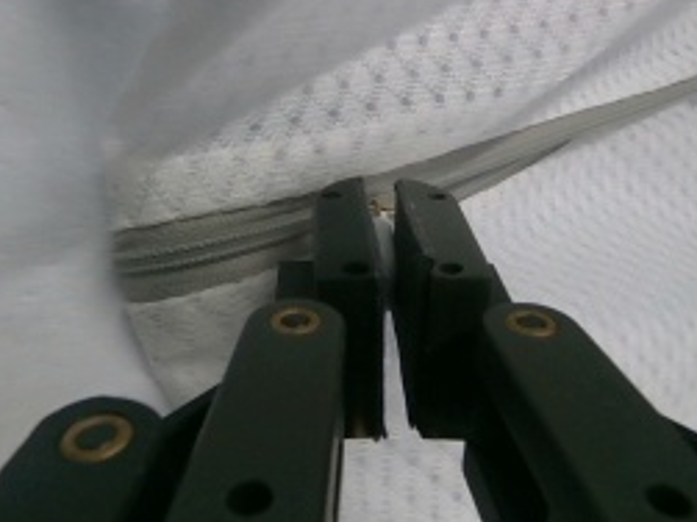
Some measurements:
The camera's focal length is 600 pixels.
Prompt: Depth to the spot at pixel (334, 365), please. Tell me briefly.
Response: Around 6.8cm.

Prompt: i need the depth for the spot at pixel (359, 490)
Tell me briefly.
Response: 11.8cm or so.

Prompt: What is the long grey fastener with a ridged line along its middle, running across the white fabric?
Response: Zipper

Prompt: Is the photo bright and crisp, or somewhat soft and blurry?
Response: Somewhat soft and blurry

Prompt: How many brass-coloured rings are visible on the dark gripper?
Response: Three

Prompt: Say the depth of the spot near (640, 192). Tell me briefly.
Response: 17.9cm from the camera.

